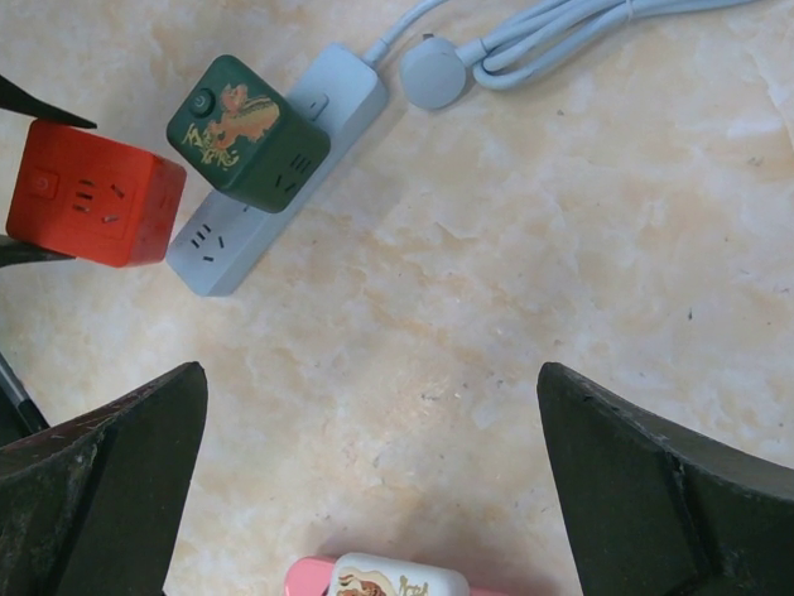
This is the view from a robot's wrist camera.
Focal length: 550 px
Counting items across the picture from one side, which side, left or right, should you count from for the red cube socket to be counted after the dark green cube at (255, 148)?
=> right
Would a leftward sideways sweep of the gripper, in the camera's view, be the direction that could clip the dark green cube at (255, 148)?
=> yes
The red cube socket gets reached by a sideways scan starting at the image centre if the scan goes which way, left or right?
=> left
